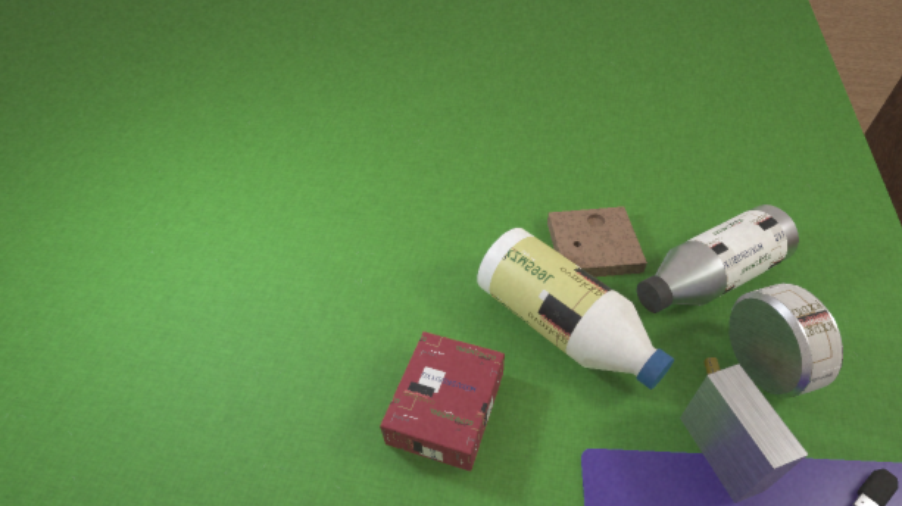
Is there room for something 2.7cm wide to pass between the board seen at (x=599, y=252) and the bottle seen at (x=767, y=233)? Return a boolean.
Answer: false
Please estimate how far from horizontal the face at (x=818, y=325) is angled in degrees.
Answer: 20
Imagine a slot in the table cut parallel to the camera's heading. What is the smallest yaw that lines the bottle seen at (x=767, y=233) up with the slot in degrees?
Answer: 64
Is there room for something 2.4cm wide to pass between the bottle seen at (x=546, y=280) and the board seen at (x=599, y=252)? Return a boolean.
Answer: false
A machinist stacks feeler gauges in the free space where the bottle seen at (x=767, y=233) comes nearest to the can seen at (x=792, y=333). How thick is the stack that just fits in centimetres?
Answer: 2.0
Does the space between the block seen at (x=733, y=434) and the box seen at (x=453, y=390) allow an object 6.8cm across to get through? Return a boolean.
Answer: true
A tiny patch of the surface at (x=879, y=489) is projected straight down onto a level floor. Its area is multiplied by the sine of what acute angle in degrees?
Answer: 89
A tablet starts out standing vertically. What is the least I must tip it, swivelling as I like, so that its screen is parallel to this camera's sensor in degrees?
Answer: 48
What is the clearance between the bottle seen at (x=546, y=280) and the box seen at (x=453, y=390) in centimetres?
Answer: 3.9
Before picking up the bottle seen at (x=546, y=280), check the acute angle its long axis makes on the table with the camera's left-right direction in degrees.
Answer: 47
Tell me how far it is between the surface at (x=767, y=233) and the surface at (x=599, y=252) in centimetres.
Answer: 14.6
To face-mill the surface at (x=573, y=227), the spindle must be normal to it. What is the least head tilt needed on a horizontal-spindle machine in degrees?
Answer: 90
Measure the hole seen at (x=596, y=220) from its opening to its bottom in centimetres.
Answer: 0.5
